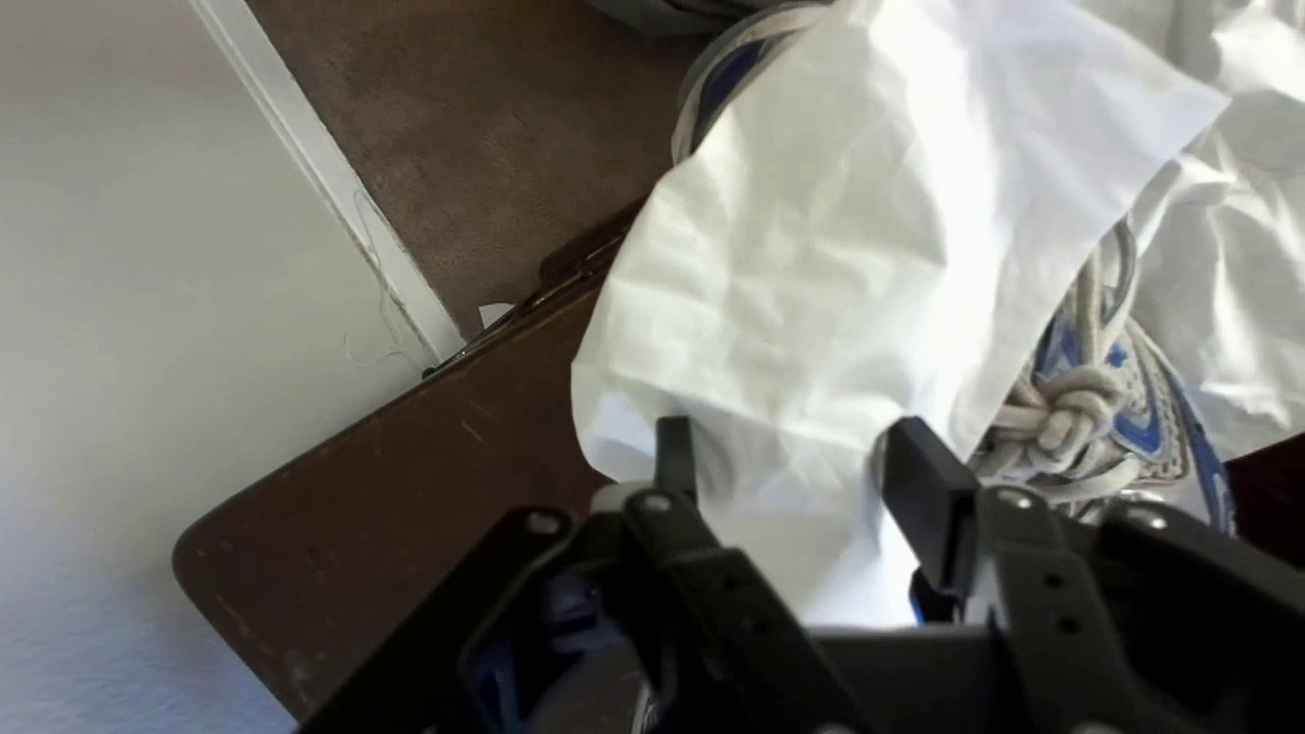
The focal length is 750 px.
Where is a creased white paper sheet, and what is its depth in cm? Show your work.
Location: (872, 227)
Edges: (688, 160), (1022, 362)
Apparent size = sqrt((1022 - 688)**2 + (362 - 160)**2) = 390 px
Real size ~ 8.6 cm
Distance = focal length * real size / apparent size = 750 * 8.6 / 390 = 16.5 cm
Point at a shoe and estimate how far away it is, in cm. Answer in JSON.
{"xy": [1107, 404], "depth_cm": 17.5}
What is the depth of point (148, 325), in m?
0.73
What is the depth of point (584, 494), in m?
0.33
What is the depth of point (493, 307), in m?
1.18
